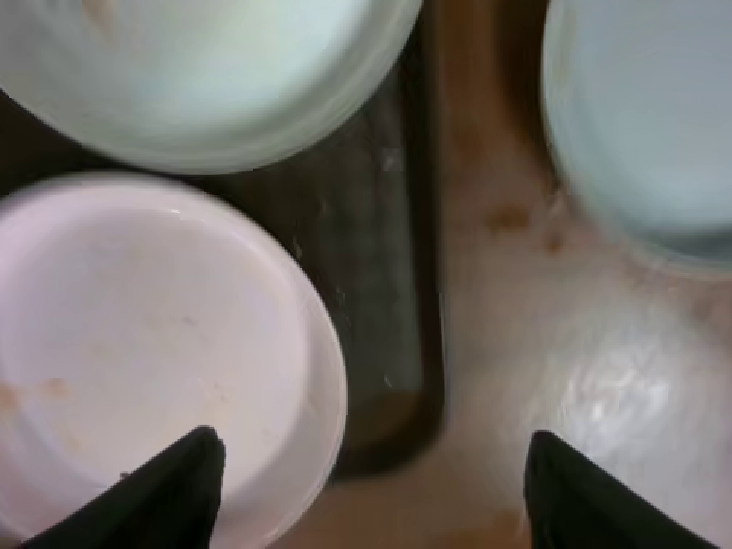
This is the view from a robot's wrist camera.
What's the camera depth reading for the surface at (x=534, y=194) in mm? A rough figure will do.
221mm
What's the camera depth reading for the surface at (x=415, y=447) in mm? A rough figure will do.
261mm
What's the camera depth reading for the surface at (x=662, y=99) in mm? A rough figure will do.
203mm
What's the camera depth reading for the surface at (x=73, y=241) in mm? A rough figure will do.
227mm
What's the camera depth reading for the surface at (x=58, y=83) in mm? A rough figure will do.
205mm
